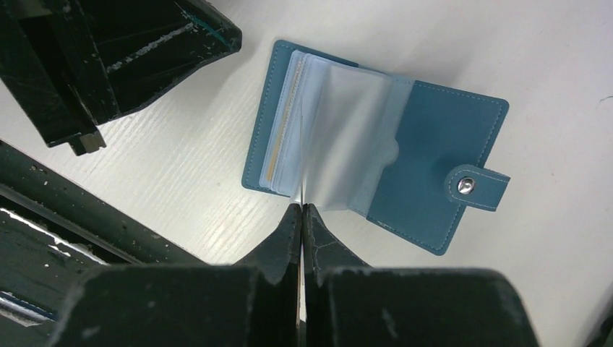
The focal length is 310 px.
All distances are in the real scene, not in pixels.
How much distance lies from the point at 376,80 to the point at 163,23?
122 mm

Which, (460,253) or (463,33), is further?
(460,253)

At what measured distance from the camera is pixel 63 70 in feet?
0.333

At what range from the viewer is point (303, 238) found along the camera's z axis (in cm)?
10.3

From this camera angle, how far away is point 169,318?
0.031 m

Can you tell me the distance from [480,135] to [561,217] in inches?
6.78

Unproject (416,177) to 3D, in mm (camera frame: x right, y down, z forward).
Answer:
(75, 2, 208)

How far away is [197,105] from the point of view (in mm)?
206

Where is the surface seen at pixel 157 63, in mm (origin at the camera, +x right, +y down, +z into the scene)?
(-67, -51, 142)

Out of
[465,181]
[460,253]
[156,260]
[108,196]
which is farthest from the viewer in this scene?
[460,253]

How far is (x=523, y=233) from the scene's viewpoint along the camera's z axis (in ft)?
0.921

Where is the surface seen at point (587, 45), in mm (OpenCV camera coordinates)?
(213, -98, 235)

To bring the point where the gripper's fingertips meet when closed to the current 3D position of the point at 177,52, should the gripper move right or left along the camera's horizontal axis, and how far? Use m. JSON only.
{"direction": "left", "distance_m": 0.059}

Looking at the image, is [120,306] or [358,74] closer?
[120,306]

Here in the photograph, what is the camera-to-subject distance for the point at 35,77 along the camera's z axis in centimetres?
9.3

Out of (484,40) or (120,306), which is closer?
(120,306)

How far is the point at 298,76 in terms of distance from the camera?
198 millimetres

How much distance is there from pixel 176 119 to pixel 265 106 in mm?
60

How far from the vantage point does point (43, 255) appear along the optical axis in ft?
0.722

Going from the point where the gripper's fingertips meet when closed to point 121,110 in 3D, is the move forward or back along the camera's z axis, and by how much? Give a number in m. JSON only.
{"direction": "back", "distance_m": 0.018}

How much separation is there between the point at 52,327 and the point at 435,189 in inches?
11.67

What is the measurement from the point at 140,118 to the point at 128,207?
0.065 meters

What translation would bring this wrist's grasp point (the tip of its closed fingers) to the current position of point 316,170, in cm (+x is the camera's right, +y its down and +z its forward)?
(0.9, -2.0, 5.7)

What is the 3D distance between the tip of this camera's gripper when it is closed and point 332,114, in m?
0.078

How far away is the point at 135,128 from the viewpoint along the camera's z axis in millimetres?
205

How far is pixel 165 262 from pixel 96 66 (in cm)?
17.3

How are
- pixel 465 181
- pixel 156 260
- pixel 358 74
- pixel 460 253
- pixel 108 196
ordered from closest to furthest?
pixel 465 181 → pixel 358 74 → pixel 108 196 → pixel 156 260 → pixel 460 253
